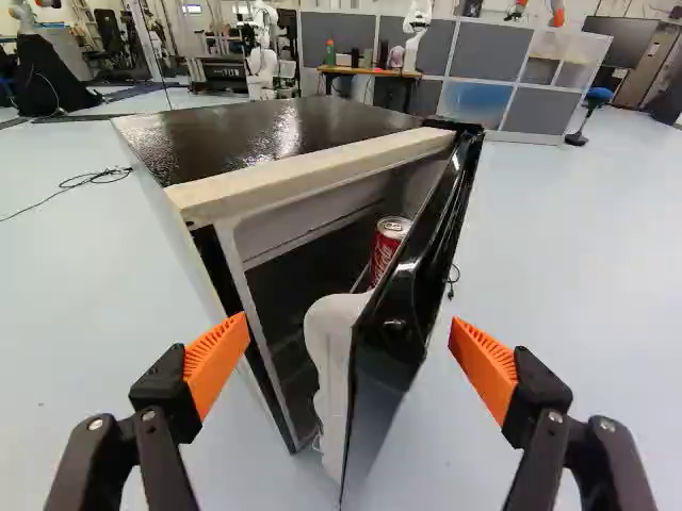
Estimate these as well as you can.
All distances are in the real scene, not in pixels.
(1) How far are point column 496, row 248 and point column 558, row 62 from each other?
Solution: Roughly 2.95 m
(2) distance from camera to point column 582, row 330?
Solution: Roughly 1.12 m
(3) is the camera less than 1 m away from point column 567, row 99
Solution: No
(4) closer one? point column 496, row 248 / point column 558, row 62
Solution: Point column 496, row 248
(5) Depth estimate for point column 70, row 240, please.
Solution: Roughly 1.37 m
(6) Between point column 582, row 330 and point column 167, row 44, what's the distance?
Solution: Roughly 8.64 m
